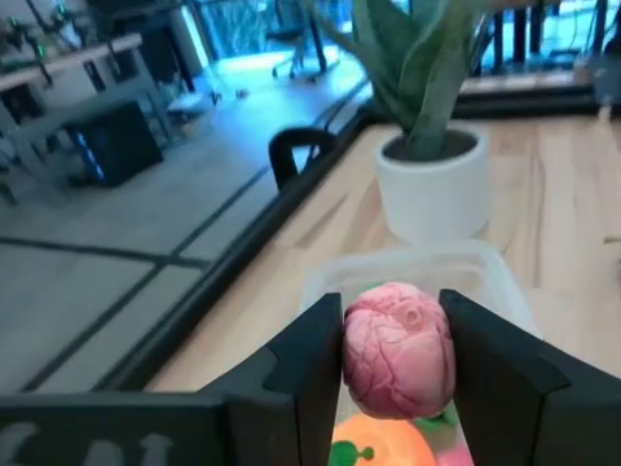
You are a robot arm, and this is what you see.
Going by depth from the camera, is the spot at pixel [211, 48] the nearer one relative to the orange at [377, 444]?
no
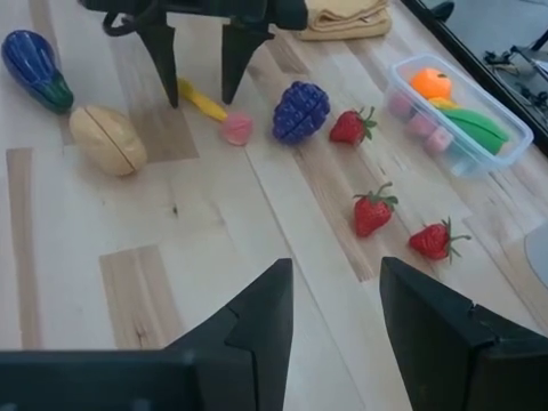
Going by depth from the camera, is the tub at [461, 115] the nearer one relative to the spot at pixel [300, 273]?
no
